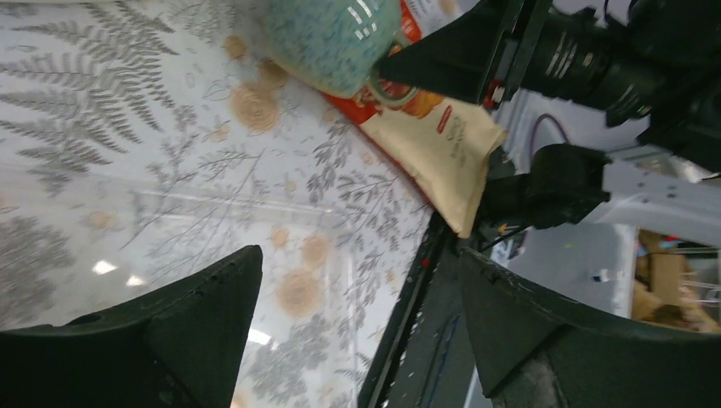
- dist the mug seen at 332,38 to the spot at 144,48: 5.7 inches
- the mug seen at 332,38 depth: 10.8 inches
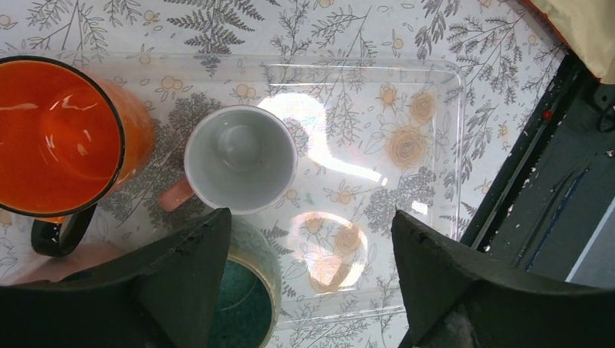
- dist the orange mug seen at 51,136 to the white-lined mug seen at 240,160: 5.6 inches
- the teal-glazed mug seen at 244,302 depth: 11.6 inches
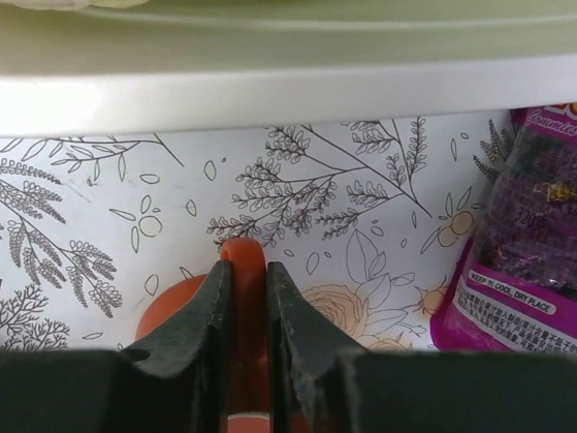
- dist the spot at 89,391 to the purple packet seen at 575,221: 6.1 inches
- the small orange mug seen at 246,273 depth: 5.5 inches
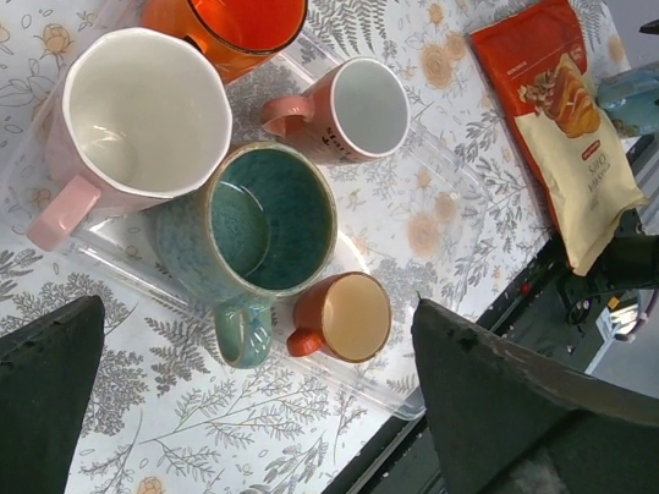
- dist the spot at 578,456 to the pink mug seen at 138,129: 12.1 inches
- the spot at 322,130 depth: 13.7 inches
